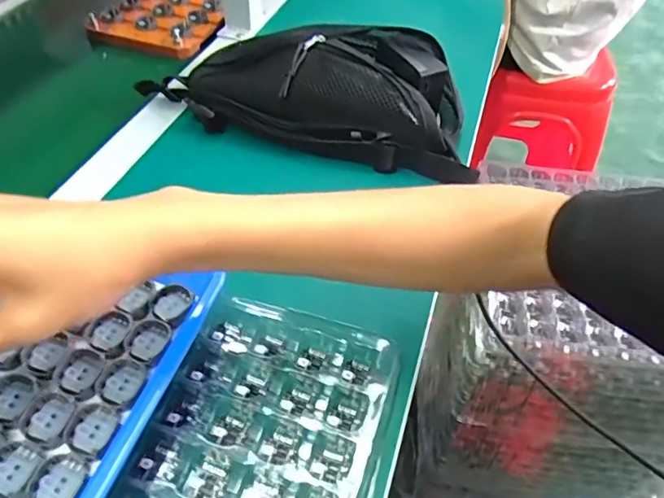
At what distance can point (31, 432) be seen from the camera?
0.29 metres

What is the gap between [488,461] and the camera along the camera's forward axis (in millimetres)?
766

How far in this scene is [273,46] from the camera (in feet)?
1.75

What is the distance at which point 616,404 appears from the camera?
598 mm

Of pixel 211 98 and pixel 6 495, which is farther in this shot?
pixel 211 98

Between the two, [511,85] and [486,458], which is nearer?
[486,458]

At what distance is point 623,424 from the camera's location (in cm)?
63.8

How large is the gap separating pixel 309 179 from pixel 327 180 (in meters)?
0.02

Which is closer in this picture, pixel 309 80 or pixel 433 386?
pixel 309 80

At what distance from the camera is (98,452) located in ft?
0.93

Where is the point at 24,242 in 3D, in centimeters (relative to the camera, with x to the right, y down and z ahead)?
(-13.2, -0.3, 22.6)

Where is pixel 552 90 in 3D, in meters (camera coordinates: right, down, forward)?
(0.446, -0.321, 1.067)

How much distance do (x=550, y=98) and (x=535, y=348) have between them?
0.70 meters

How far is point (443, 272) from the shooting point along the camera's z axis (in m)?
0.32

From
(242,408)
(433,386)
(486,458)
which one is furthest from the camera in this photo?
(433,386)

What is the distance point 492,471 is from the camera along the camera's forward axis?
790 millimetres

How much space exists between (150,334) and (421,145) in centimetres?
28.7

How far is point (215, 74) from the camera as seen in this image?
536 millimetres

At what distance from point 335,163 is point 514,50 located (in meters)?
0.68

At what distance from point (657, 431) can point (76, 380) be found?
65.7 centimetres

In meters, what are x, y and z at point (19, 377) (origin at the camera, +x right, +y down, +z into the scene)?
(-0.181, 0.075, 0.305)

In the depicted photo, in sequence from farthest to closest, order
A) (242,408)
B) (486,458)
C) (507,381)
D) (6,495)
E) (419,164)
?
(486,458)
(507,381)
(419,164)
(242,408)
(6,495)

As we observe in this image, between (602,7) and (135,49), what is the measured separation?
0.80m
